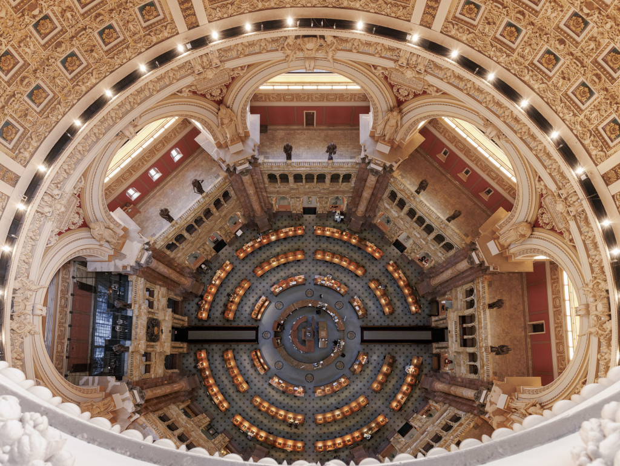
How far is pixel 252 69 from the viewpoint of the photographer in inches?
759

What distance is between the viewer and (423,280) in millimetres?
28000

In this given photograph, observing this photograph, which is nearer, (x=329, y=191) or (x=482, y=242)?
(x=482, y=242)

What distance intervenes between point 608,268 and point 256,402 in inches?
887

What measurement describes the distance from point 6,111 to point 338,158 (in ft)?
53.6

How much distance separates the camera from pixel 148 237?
23609mm

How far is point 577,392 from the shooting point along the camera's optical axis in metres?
16.0

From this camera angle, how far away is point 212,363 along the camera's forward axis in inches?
1143

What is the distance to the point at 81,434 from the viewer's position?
8352 mm

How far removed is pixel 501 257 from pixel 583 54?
10416 mm

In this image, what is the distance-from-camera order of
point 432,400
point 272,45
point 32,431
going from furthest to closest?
point 432,400 > point 272,45 > point 32,431

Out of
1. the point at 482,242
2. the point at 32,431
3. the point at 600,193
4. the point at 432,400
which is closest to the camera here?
the point at 32,431

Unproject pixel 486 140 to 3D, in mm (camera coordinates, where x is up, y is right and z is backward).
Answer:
(5039, 9664, -22656)

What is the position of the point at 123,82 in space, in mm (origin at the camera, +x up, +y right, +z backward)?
(5819, -7209, -15969)

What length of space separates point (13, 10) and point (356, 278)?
77.9 feet

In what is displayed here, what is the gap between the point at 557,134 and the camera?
14.9 metres

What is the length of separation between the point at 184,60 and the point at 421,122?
1171cm

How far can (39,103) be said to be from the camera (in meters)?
14.7

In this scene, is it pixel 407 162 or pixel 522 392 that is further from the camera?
pixel 407 162

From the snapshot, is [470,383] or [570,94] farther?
[470,383]

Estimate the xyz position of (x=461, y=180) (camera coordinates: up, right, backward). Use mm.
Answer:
(3052, 8889, -24250)

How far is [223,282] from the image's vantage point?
29.7 metres

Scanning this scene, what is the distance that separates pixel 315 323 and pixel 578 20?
22481mm
